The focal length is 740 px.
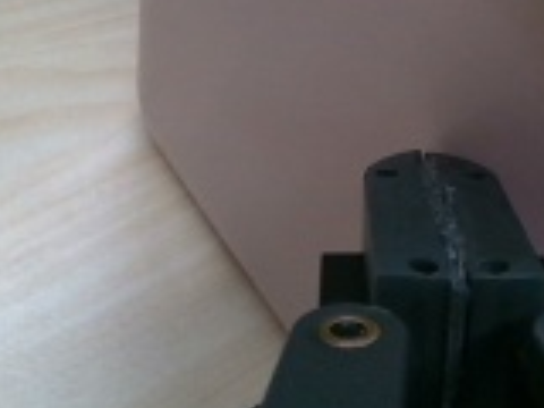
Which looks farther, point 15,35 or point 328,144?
point 15,35

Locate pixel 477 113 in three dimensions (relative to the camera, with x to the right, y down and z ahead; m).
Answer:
(0.027, -0.012, 0.093)

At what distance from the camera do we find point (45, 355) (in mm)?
171

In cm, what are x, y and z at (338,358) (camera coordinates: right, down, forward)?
(0.6, 1.4, 6.9)

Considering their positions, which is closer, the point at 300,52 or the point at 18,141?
the point at 300,52

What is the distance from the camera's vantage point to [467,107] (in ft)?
0.308

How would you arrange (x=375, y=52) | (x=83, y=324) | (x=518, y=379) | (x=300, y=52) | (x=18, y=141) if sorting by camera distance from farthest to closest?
(x=18, y=141) → (x=83, y=324) → (x=300, y=52) → (x=375, y=52) → (x=518, y=379)

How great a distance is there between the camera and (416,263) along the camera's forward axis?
81 millimetres

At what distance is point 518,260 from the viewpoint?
0.257 feet

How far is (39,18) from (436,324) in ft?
0.608

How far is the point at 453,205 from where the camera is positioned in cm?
9.0

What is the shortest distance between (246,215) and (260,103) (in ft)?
0.113

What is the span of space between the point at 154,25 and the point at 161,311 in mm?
68

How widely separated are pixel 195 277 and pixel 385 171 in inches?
3.77

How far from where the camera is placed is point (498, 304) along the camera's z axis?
3.02 inches

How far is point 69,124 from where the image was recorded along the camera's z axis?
0.208m

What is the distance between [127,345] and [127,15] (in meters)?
0.109

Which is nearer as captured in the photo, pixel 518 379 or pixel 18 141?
pixel 518 379

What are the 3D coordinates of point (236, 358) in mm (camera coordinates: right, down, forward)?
(-8, 36, 178)

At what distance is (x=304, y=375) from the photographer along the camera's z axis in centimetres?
6.7

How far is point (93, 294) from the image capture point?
0.181 m

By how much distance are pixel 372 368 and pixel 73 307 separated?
124 millimetres

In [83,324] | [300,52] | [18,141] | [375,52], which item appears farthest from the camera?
[18,141]
